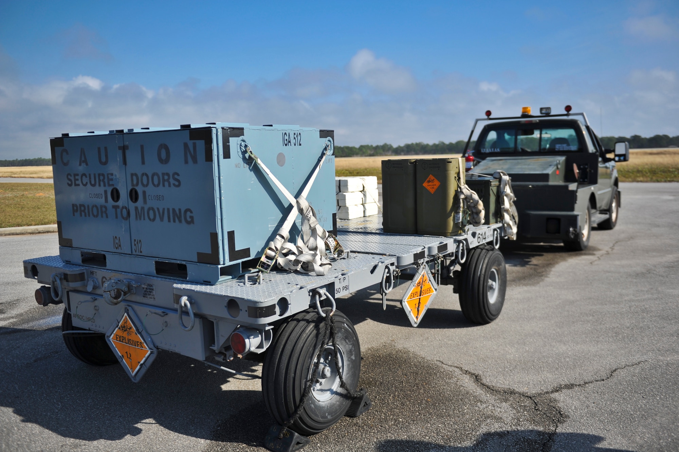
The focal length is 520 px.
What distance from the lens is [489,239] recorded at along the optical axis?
585cm

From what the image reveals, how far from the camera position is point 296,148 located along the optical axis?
4004mm

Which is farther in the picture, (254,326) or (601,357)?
(601,357)

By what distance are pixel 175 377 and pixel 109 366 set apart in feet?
2.48

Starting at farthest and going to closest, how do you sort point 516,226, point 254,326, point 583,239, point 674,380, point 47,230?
1. point 47,230
2. point 583,239
3. point 516,226
4. point 674,380
5. point 254,326

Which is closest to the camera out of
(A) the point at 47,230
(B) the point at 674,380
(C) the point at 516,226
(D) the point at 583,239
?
(B) the point at 674,380

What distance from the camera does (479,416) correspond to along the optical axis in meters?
3.71

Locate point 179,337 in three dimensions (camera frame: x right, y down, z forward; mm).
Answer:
(-1046, 726, 3416)

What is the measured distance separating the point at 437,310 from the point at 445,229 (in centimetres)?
158

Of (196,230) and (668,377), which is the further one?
(668,377)

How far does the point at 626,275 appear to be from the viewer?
7902 millimetres

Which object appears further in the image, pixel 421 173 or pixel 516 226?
pixel 516 226

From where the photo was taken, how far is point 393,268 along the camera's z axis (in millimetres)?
4129

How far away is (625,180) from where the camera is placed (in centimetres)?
3158

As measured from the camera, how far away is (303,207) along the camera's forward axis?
3877mm

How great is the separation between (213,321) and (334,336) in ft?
2.54

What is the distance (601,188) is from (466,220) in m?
6.33

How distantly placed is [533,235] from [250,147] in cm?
646

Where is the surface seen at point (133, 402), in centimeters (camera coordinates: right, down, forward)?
(-158, 136, 402)

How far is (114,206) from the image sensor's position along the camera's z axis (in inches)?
153

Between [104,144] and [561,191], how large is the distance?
23.3ft

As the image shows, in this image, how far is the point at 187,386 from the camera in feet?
14.1

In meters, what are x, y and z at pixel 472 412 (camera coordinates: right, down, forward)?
(0.96, 1.35, 3.78)
